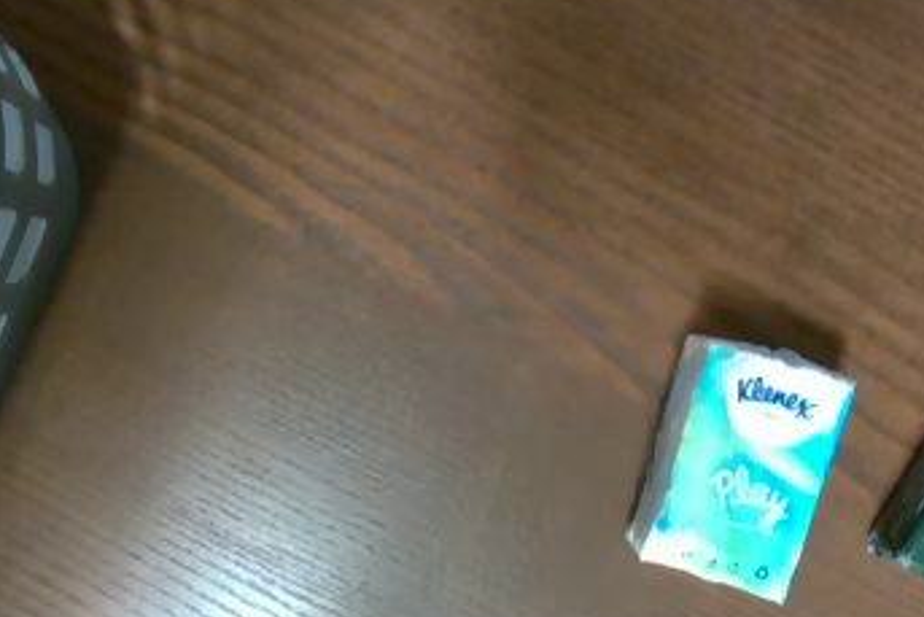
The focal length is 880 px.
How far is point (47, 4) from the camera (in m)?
0.302
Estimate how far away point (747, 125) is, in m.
0.295
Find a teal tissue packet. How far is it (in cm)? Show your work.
Location: (758, 405)
Edges: (704, 577), (775, 351)
Span in pixels = sqrt((775 - 704)^2 + (577 - 351)^2) = 237 px
True span ≈ 7.5 cm
Distance = focal length * true span / span in pixels = 880 * 7.5 / 237 = 27.8 cm
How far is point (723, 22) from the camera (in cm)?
29.2
